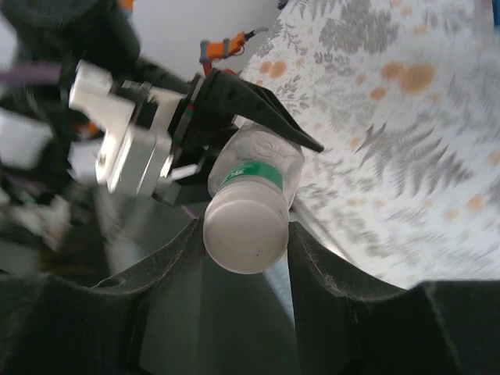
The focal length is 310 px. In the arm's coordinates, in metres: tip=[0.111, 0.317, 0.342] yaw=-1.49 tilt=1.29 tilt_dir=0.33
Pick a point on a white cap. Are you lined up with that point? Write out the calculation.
White cap: pixel (244, 235)
Where the gripper would land, going straight down: (247, 225)
Offset right in the image ~ 0.005 m
Offset up in the image ~ -0.006 m
Image right, in the arm's axes = (cos(yaw), sin(yaw)) = (cos(-1.49), sin(-1.49)) = (0.081, -0.997)
Image up, in the arm's axes = (-sin(yaw), cos(yaw)) = (0.997, 0.081)
Move = offset right * image right + offset up * image up = 0.005 * (0.081, -0.997) + (-0.006) * (0.997, 0.081) = (-0.006, -0.005) m
Goal = tip + move = (0.111, 0.317) + (-0.006, -0.005) = (0.105, 0.312) m
Distance to move = sqrt((-0.006)**2 + (-0.005)**2) = 0.008 m
Lined up (within 0.02 m)? 0.008 < 0.02, so yes
